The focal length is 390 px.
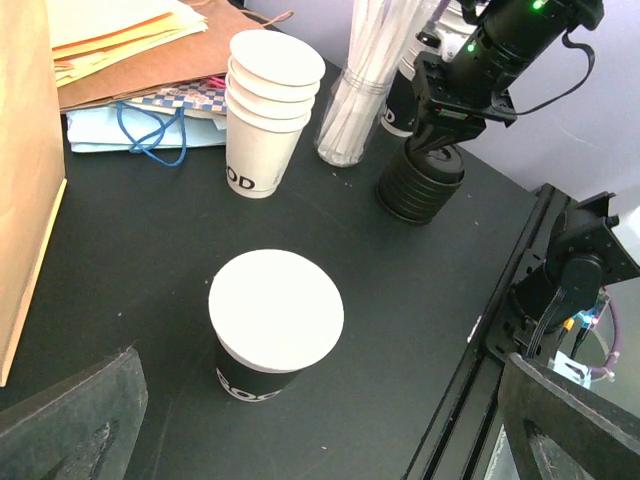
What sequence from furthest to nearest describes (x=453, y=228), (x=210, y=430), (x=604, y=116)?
(x=604, y=116)
(x=453, y=228)
(x=210, y=430)

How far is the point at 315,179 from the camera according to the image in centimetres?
51.1

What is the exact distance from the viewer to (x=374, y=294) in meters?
0.422

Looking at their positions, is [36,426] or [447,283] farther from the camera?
[447,283]

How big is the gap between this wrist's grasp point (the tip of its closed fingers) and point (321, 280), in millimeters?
183

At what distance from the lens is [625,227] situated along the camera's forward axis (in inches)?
13.11

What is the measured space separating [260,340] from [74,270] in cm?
21.2

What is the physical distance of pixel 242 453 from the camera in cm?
29.3

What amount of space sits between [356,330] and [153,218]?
0.236 metres

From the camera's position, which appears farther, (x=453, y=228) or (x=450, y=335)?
(x=453, y=228)

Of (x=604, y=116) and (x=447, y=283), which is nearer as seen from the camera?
(x=447, y=283)

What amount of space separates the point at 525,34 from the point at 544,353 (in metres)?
0.321

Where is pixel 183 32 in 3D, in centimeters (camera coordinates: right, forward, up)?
(-19.3, 54.2, 29.4)

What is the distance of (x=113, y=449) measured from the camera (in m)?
0.083

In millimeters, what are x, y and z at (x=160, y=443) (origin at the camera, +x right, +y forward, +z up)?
(-117, 281, -146)

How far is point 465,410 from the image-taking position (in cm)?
36.6

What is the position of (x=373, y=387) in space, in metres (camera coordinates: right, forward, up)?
(0.047, 0.356, -0.132)

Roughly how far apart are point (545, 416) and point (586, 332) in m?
0.495

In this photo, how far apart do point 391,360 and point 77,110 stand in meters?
0.437

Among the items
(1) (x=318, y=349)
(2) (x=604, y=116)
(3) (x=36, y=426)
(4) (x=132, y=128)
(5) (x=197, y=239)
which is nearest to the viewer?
(3) (x=36, y=426)

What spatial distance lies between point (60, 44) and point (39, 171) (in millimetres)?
231

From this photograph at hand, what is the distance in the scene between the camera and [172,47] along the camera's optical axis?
1.720 ft

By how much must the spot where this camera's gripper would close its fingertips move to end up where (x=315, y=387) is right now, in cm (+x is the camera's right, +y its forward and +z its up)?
(-0.6, 24.4, -9.3)

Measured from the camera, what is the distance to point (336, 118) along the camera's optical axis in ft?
1.631

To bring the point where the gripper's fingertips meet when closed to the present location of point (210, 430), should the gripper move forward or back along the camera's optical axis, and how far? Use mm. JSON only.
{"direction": "forward", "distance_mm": 201}

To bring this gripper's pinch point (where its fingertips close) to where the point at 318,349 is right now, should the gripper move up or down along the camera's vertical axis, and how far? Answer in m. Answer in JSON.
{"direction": "down", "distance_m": 0.033}

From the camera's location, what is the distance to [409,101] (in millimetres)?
586
